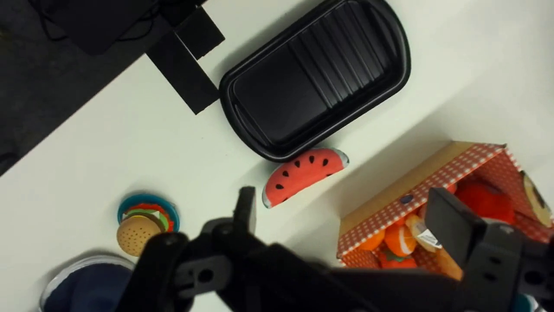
I'm about to grab the watermelon toy near (322,161). How wide is it?
Roughly 43 mm.
Can you measure the black rectangular ridged pan near (330,68) to the watermelon toy near (322,161)?
Roughly 131 mm.
I need the length of the watermelon toy near (322,161).
Roughly 126 mm.
If I'm looking through this camera, how far away is the black rectangular ridged pan?
Roughly 444 mm.
How far does the camera sit from the watermelon toy near (322,161)?
Roughly 444 mm.
